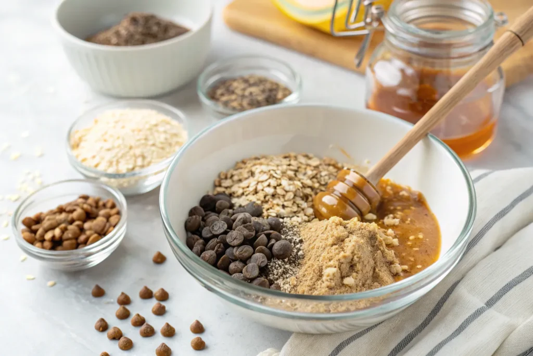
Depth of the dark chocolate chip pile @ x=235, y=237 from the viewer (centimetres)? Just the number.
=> 58.9
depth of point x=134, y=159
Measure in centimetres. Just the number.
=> 70.5
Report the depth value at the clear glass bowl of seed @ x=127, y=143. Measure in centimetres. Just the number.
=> 71.2
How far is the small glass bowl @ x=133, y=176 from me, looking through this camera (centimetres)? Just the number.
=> 69.0
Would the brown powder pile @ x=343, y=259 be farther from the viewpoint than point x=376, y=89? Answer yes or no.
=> No.
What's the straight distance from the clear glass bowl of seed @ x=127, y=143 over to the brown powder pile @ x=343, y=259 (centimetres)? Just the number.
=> 23.9
